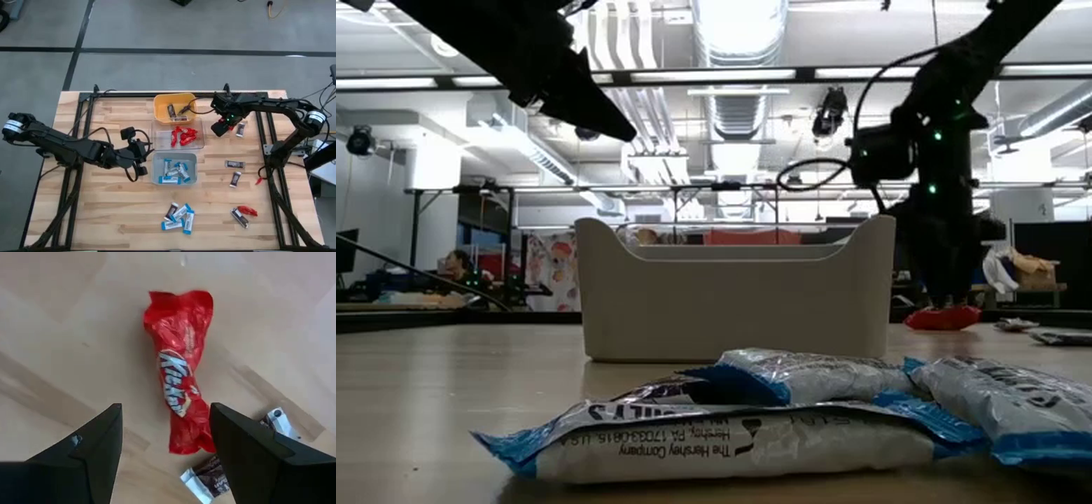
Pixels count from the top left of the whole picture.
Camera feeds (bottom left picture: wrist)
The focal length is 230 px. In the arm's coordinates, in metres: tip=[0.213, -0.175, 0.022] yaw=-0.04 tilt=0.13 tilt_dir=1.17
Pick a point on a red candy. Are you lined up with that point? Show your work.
Red candy: at (180, 378)
Going straight down, the gripper lands at: (171, 412)
Offset right in the image ≈ 0.003 m
Offset up in the image ≈ 0.018 m
Image right, in the arm's axes = (cos(yaw), sin(yaw)) = (cos(-0.04), sin(-0.04)) = (0.999, -0.040)
Image up, in the arm's axes = (-sin(yaw), cos(yaw)) = (0.040, 0.999)
Move = offset right × image right + offset up × image up = 0.003 × (0.999, -0.040) + 0.018 × (0.040, 0.999) = (0.004, 0.018) m
New position = tip + move = (0.213, -0.175) + (0.004, 0.018) = (0.217, -0.157) m
Distance to move = √(0.004² + 0.018²) = 0.018 m
Lined up (within 0.02 m)? 0.018 < 0.02, so yes
